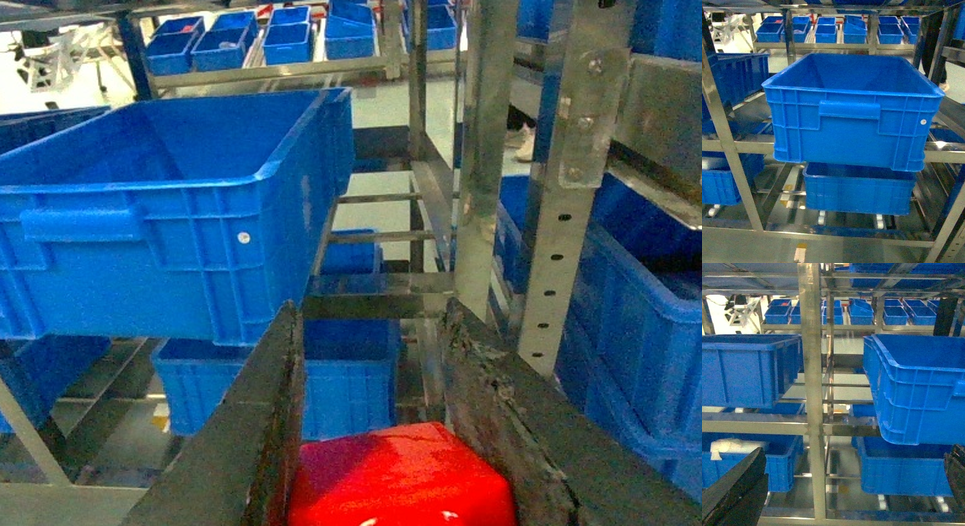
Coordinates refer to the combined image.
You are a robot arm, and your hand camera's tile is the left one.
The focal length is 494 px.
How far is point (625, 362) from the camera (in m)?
0.59
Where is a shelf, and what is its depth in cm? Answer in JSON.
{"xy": [580, 124], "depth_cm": 45.3}
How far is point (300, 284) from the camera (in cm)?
53.2
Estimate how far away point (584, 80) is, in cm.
43.2
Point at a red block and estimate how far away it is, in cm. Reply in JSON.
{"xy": [401, 480], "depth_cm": 7.1}
